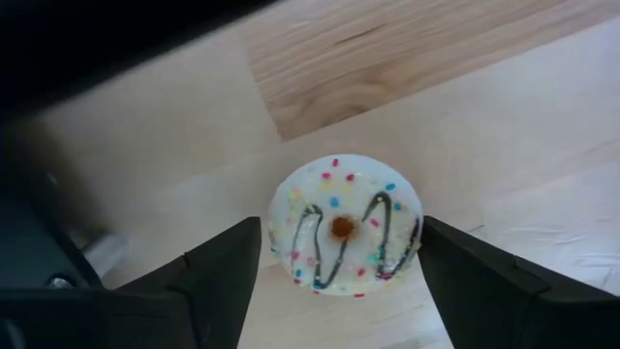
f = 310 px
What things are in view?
A round white item with colourful specks and dark squiggles sits between dark gripper fingers on a light wooden surface.
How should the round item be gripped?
Close the fingers gently on its opposite sides, so it isn't squashed or its decorated top smeared.
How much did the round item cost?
Can't tell from the photo.
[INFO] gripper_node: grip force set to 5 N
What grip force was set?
5 N
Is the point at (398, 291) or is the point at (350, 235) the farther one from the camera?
point at (398, 291)
